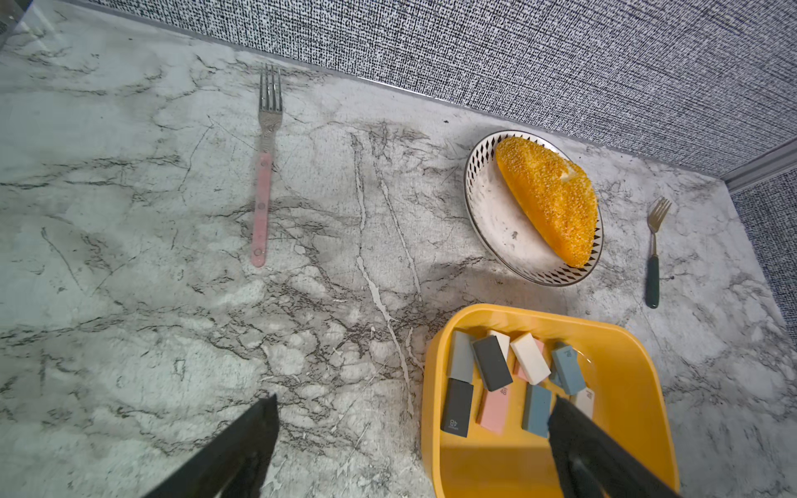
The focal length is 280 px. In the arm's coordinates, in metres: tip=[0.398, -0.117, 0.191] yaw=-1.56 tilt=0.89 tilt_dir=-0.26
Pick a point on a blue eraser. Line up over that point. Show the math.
Blue eraser: at (538, 395)
Going straight down, the gripper lands at: (347, 386)
Gap right in the picture ~ 0.196 m
Gap up in the picture ~ -0.011 m
Picture right, in the arm's axes = (cos(yaw), sin(yaw)) = (cos(-1.56), sin(-1.56)) = (0.011, -1.000)
Picture up, in the arm's axes = (-sin(yaw), cos(yaw)) = (1.000, 0.011)
Move = gap right * picture right + gap up * picture up = 0.196 * (0.011, -1.000) + (-0.011) * (1.000, 0.011) = (-0.009, -0.196) m
Target = tip + move = (0.398, -0.117) + (-0.009, -0.196) = (0.389, -0.313) m
Distance to move = sqrt((-0.009)**2 + (-0.196)**2) = 0.196 m
Lined up to begin with (within 0.02 m)? 0.196 >= 0.02, so no
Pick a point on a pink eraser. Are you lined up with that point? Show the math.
Pink eraser: at (494, 410)
Going straight down, the gripper lands at: (347, 386)
Gap right in the picture ~ 0.141 m
Gap up in the picture ~ -0.023 m
Picture right, in the arm's axes = (cos(yaw), sin(yaw)) = (cos(-1.56), sin(-1.56)) = (0.011, -1.000)
Picture up, in the arm's axes = (-sin(yaw), cos(yaw)) = (1.000, 0.011)
Move = gap right * picture right + gap up * picture up = 0.141 * (0.011, -1.000) + (-0.023) * (1.000, 0.011) = (-0.021, -0.141) m
Target = tip + move = (0.398, -0.117) + (-0.021, -0.141) = (0.377, -0.258) m
Distance to move = sqrt((-0.021)**2 + (-0.141)**2) = 0.143 m
Lined up (within 0.02 m)? 0.143 >= 0.02, so no
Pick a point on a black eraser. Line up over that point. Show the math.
Black eraser: at (491, 362)
Going straight down, the gripper lands at: (347, 386)
Gap right in the picture ~ 0.128 m
Gap up in the picture ~ 0.019 m
Picture right, in the arm's axes = (cos(yaw), sin(yaw)) = (cos(-1.56), sin(-1.56)) = (0.011, -1.000)
Picture up, in the arm's axes = (-sin(yaw), cos(yaw)) = (1.000, 0.011)
Move = gap right * picture right + gap up * picture up = 0.128 * (0.011, -1.000) + 0.019 * (1.000, 0.011) = (0.020, -0.128) m
Target = tip + move = (0.398, -0.117) + (0.020, -0.128) = (0.418, -0.245) m
Distance to move = sqrt(0.020**2 + (-0.128)**2) = 0.130 m
Lined up to begin with (within 0.02 m)? 0.130 >= 0.02, so no
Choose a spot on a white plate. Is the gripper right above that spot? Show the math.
White plate: at (504, 229)
Going straight down, the gripper lands at: (347, 386)
Gap right in the picture ~ 0.181 m
Gap up in the picture ~ 0.166 m
Picture right, in the arm's axes = (cos(yaw), sin(yaw)) = (cos(-1.56), sin(-1.56)) = (0.011, -1.000)
Picture up, in the arm's axes = (-sin(yaw), cos(yaw)) = (1.000, 0.011)
Move = gap right * picture right + gap up * picture up = 0.181 * (0.011, -1.000) + 0.166 * (1.000, 0.011) = (0.168, -0.179) m
Target = tip + move = (0.398, -0.117) + (0.168, -0.179) = (0.566, -0.296) m
Distance to move = sqrt(0.168**2 + (-0.179)**2) = 0.245 m
Lined up (within 0.02 m)? 0.245 >= 0.02, so no
